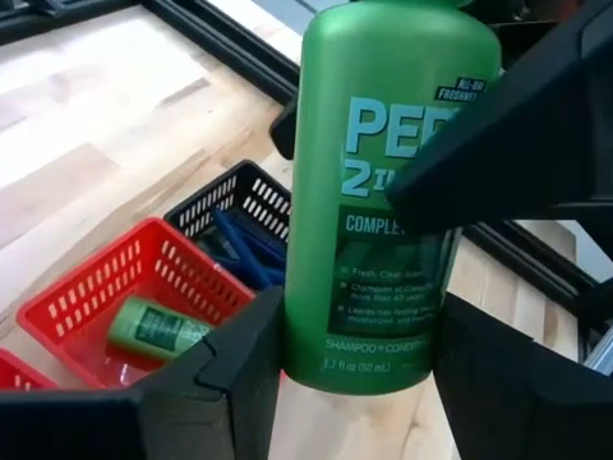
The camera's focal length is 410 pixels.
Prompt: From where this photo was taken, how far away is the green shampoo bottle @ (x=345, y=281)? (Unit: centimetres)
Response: 8.3

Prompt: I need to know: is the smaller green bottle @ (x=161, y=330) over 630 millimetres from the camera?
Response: no

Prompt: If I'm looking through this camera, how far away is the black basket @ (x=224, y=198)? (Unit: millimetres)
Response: 388

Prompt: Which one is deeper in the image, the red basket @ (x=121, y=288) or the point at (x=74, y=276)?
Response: red basket @ (x=121, y=288)

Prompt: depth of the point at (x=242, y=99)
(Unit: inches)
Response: 20.6

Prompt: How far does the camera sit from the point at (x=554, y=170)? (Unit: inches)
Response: 2.7

